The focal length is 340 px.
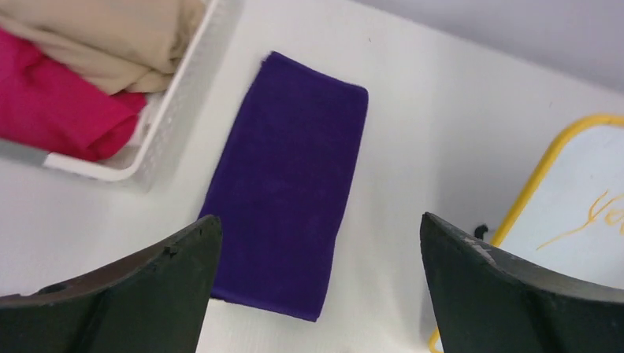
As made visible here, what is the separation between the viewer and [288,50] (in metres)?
0.472

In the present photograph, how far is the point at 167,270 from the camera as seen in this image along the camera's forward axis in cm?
9.9

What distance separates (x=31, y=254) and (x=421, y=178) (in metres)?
0.431

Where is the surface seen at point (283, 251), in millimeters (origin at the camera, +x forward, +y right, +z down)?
(360, -30, 79)

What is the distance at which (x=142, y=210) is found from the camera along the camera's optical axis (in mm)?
354

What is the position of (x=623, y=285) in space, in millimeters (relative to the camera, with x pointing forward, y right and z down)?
(335, 321, 113)

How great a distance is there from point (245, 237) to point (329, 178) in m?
0.118

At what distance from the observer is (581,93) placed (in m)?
0.604

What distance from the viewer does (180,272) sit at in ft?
0.352

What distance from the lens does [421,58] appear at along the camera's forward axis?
530 mm

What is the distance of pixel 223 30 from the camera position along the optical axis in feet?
1.503

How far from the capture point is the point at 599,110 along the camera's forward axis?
0.597 m

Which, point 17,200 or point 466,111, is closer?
point 17,200

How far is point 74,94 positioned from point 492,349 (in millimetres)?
363

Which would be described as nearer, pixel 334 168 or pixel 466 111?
pixel 334 168

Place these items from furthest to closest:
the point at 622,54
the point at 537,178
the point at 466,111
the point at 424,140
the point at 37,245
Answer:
the point at 622,54
the point at 466,111
the point at 424,140
the point at 37,245
the point at 537,178

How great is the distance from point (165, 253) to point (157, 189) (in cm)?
29.1

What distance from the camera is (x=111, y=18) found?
307mm

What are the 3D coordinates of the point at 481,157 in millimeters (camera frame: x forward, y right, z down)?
(488, 249, -28)

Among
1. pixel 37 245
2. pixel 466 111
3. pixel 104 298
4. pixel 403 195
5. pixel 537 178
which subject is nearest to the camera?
pixel 104 298

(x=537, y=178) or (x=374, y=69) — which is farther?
(x=374, y=69)

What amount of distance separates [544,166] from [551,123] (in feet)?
1.381

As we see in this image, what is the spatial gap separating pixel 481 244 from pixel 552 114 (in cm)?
59.5
